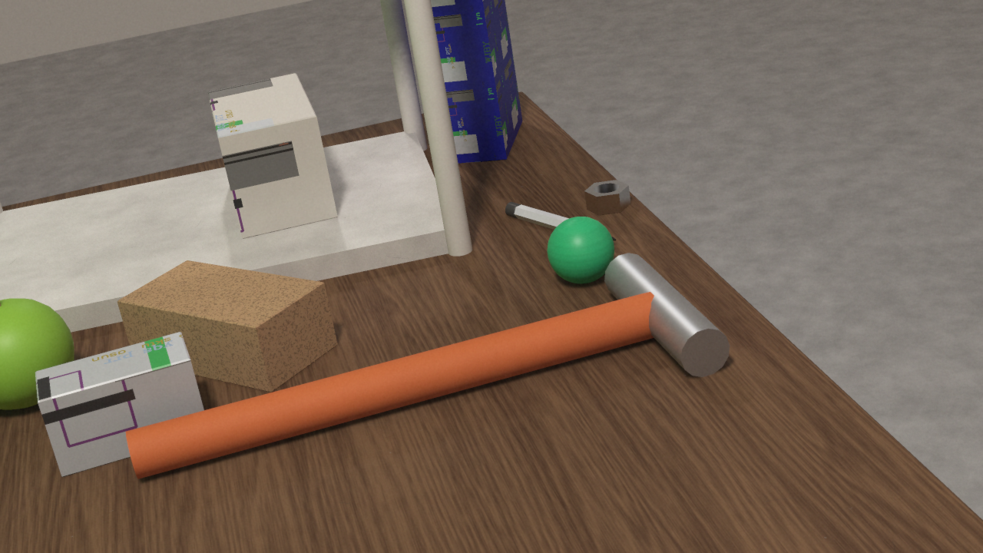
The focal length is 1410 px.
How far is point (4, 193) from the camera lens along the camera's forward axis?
382.2 centimetres

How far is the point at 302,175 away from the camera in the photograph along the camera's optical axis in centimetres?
93.4

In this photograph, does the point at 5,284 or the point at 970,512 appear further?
the point at 5,284

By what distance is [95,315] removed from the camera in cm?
88.3

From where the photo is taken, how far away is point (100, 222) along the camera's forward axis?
1013 millimetres

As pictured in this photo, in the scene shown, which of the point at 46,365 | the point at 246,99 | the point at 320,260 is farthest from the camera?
the point at 246,99

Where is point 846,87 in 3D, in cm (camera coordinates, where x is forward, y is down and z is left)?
(358.6, -48.1, -90.6)

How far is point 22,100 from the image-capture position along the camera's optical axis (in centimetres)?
471.8

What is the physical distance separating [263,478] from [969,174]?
2.555m

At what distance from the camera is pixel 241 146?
0.917 m

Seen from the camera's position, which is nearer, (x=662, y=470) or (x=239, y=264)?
(x=662, y=470)

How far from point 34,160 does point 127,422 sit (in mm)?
3559

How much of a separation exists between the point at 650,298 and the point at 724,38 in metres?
3.524

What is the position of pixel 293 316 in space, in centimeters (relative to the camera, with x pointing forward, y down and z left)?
(77.7, 2.2, 10.9)

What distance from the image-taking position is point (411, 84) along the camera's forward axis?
42.49 inches

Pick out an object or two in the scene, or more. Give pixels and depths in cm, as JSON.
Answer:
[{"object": "box", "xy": [114, 399], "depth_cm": 71.4}, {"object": "hammer", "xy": [444, 372], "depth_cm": 72.3}]

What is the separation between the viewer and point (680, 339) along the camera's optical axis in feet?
2.333

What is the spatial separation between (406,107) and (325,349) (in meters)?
0.333
